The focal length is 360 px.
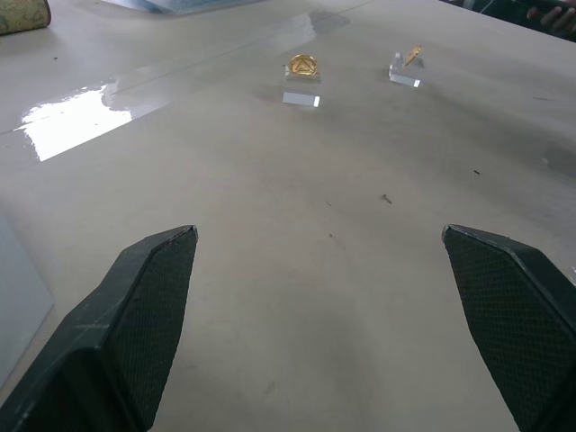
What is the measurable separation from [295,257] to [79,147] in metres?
0.15

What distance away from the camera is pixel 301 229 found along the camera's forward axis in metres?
0.18

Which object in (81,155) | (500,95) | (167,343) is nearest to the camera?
(167,343)

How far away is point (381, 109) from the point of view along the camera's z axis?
0.983 ft

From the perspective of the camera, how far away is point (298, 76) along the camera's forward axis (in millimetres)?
283

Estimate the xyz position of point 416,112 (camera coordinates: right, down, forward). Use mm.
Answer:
(110, -88, 304)

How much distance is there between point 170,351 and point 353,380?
0.08m

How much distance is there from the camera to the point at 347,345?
13.7cm

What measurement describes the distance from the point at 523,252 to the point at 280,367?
90 mm

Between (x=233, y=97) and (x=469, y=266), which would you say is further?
(x=233, y=97)

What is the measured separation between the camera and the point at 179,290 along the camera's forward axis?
3.38 inches

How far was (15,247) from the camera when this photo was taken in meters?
0.15

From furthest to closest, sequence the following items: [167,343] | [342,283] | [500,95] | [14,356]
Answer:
[500,95]
[342,283]
[14,356]
[167,343]

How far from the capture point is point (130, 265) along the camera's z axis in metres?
0.07

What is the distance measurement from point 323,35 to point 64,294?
39.1 centimetres

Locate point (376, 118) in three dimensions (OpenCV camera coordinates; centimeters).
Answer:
(7.1, -7.9, 28.6)

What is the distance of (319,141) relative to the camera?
248 millimetres

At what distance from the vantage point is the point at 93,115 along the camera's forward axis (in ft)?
0.77

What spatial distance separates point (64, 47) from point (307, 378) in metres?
0.34

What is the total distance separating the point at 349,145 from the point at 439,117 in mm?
108

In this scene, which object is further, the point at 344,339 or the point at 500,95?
the point at 500,95

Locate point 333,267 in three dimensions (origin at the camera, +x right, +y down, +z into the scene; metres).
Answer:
(0.021, 0.025, 0.168)

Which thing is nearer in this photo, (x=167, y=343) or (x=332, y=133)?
(x=167, y=343)
